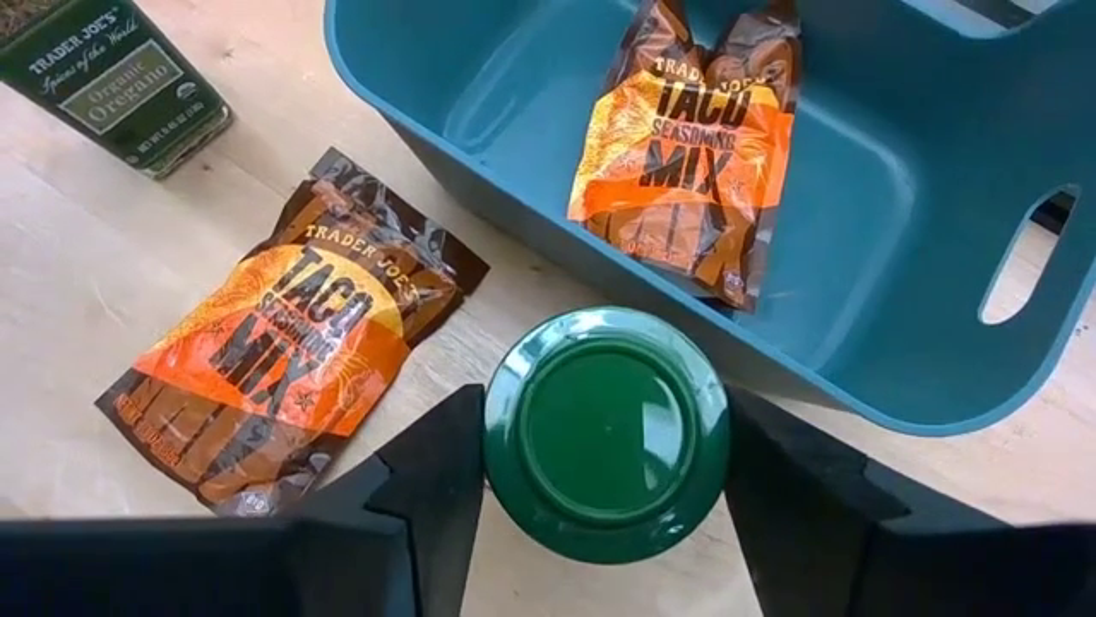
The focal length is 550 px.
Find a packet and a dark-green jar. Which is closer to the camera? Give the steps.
Packet: at (242, 401), depth ≈ 18.6 cm
Dark-green jar: at (607, 439), depth ≈ 9.2 cm
Compare the depths: 9.2 < 18.6
Closer to the camera: dark-green jar
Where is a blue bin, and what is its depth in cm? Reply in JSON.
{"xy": [946, 120], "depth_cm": 19.8}
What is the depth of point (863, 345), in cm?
19.6
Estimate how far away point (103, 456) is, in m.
0.195
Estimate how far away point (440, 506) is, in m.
0.067
